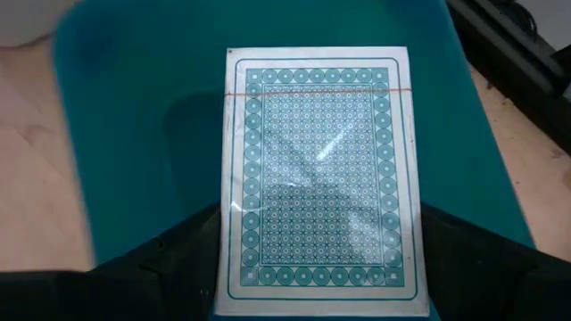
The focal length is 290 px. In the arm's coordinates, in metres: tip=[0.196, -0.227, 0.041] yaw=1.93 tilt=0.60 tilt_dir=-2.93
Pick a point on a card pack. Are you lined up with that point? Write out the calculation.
Card pack: at (318, 169)
Going straight down, the gripper lands at: (314, 210)
Gap right in the image ≈ -0.002 m
Gap up in the image ≈ 0.012 m
Image right, in the arm's axes = (cos(yaw), sin(yaw)) = (cos(1.93), sin(1.93)) = (-0.352, 0.936)
Image up, in the arm's axes = (-sin(yaw), cos(yaw)) = (-0.936, -0.352)
Move = gap right · image right + gap up · image up = -0.002 · (-0.352, 0.936) + 0.012 · (-0.936, -0.352) = (-0.011, -0.006) m
Target = tip + move = (0.196, -0.227) + (-0.011, -0.006) = (0.185, -0.233) m
Distance to move = √((-0.011)² + (-0.006)²) = 0.013 m
Lined up (within 0.02 m)? 0.013 < 0.02, so yes
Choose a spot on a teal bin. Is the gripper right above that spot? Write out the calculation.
Teal bin: at (134, 134)
Going straight down, the gripper lands at: (314, 210)
Gap right in the image ≈ -0.085 m
Gap up in the image ≈ 0.041 m
Image right, in the arm's axes = (cos(yaw), sin(yaw)) = (cos(1.93), sin(1.93)) = (-0.352, 0.936)
Image up, in the arm's axes = (-sin(yaw), cos(yaw)) = (-0.936, -0.352)
Move = gap right · image right + gap up · image up = -0.085 · (-0.352, 0.936) + 0.041 · (-0.936, -0.352) = (-0.008, -0.094) m
Target = tip + move = (0.196, -0.227) + (-0.008, -0.094) = (0.188, -0.321) m
Distance to move = √((-0.008)² + (-0.094)²) = 0.094 m
Lined up (within 0.02 m)? 0.094 ≥ 0.02, so no
